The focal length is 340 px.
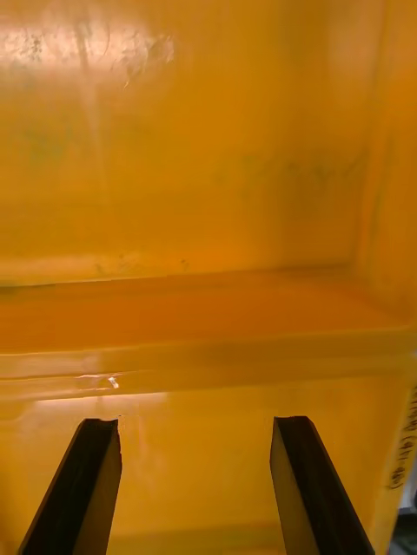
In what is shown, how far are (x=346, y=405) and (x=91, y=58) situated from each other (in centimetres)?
27.2

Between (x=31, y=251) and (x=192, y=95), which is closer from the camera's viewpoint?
(x=192, y=95)

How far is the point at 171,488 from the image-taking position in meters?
0.298

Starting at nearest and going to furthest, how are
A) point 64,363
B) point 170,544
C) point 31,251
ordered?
point 64,363 < point 31,251 < point 170,544

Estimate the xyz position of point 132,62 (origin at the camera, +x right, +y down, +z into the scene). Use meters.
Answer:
(-0.034, -0.103, 0.169)

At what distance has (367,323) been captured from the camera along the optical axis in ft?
0.536

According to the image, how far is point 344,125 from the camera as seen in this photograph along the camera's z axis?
18.5 centimetres

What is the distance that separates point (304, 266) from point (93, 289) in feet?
0.437

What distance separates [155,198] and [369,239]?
0.129 meters

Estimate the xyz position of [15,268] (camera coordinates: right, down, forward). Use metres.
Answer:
(-0.114, 0.000, 0.210)

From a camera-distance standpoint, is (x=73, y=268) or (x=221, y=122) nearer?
(x=221, y=122)

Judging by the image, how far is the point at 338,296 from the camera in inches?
7.39

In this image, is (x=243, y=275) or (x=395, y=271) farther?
(x=243, y=275)

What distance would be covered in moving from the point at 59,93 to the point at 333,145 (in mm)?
148

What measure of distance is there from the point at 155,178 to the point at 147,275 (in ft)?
0.199

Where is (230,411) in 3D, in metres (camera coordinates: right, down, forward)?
(0.024, 0.111, 0.264)

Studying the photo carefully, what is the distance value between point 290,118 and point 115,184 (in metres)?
0.103

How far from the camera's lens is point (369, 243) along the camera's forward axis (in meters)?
0.203

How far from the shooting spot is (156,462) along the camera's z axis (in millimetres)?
284

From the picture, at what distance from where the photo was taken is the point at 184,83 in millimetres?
174

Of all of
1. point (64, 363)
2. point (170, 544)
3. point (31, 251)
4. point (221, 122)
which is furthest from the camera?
point (170, 544)

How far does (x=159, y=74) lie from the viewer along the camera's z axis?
0.171 m

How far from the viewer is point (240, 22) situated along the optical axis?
164 millimetres
